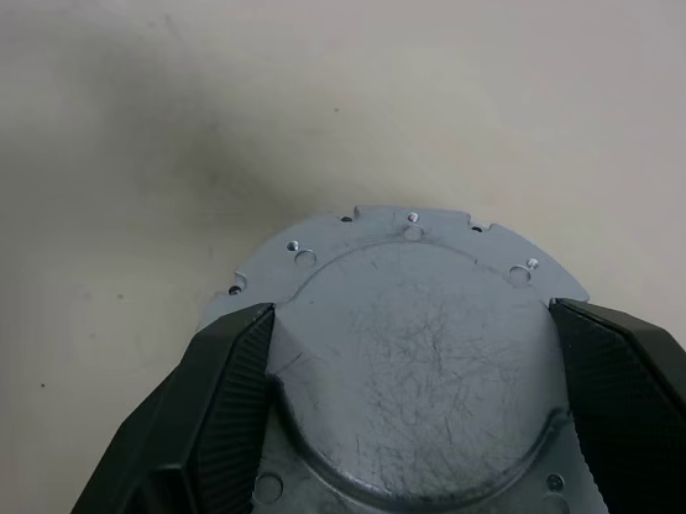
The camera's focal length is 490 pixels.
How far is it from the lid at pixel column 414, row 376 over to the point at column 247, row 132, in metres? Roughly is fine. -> 0.11 metres
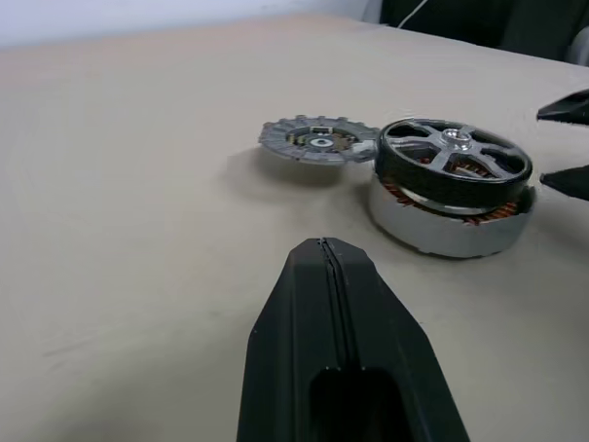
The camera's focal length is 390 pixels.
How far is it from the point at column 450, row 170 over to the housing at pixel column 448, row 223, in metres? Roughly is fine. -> 0.04 metres
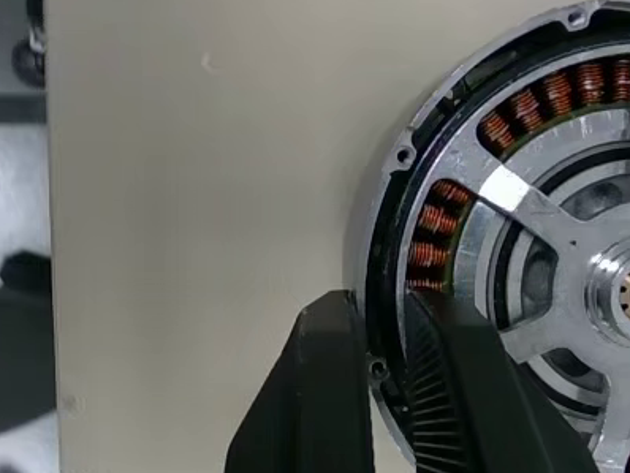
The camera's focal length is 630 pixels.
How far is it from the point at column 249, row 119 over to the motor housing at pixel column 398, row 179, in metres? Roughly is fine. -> 0.03 metres
